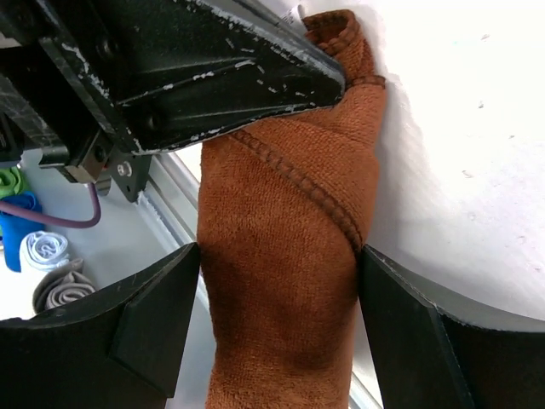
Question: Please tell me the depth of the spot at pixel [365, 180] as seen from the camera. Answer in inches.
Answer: 5 in

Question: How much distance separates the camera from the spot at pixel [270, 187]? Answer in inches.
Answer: 5 in

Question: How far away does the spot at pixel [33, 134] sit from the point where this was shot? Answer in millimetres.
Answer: 107 mm

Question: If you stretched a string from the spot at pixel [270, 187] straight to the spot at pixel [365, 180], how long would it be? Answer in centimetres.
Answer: 4 cm

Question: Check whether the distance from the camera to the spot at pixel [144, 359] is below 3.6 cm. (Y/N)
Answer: N

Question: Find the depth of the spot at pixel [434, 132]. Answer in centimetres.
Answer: 12 cm

